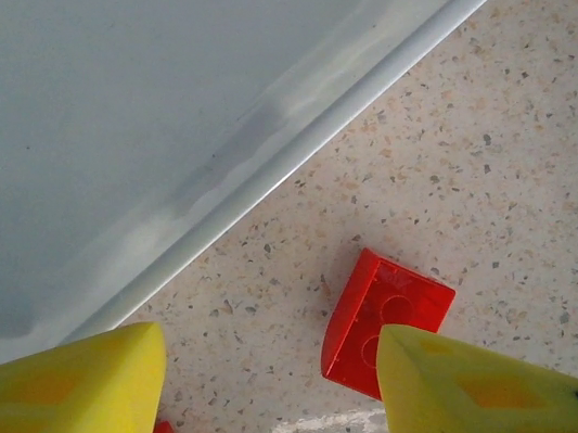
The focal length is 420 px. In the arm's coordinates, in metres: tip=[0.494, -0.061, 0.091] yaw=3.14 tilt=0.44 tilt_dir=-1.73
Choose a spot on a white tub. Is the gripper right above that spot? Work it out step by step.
White tub: at (135, 92)
Spot straight below the gripper: (257, 268)
Gap right in the picture ≈ -0.047 m
Gap up in the picture ≈ 0.069 m
Picture right, in the arm's axes = (cos(yaw), sin(yaw)) = (cos(3.14), sin(3.14)) = (-1.000, 0.002)
Picture up, in the arm's axes = (-sin(yaw), cos(yaw)) = (-0.002, -1.000)
Move = gap right · picture right + gap up · picture up = -0.047 · (-1.000, 0.002) + 0.069 · (-0.002, -1.000) = (0.047, -0.069) m
Goal = tip + move = (0.494, -0.061) + (0.047, -0.069) = (0.541, -0.130) m
Distance to move = √(0.047² + (-0.069)²) = 0.083 m
Lined up (within 0.02 m)? 0.083 ≥ 0.02, so no
